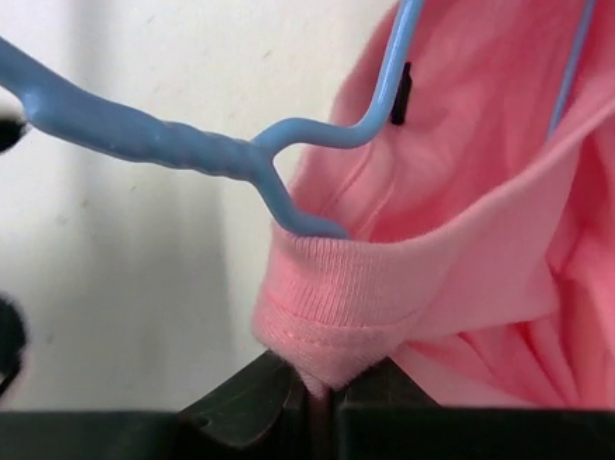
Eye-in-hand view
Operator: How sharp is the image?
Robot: Somewhat soft and slightly blurry
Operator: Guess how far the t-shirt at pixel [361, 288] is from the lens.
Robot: ~9.8 cm
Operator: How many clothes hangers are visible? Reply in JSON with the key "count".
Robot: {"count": 1}
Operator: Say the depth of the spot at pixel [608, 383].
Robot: ~18.0 cm
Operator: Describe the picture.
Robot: A dark gripper at the bottom pinches the ribbed edge of a pink garment that has a blue hanger in it, against a pale wall-like surface.
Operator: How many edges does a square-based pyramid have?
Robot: Eight edges
